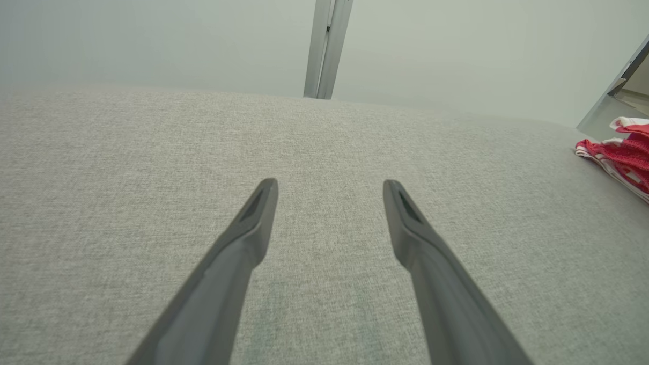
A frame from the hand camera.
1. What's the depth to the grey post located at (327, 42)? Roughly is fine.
about 586 millimetres
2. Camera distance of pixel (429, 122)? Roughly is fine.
about 357 millimetres
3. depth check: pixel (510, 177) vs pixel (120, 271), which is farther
pixel (510, 177)
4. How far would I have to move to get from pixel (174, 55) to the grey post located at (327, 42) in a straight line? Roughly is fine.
about 335 millimetres
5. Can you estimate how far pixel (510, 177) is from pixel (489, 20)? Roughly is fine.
about 569 millimetres
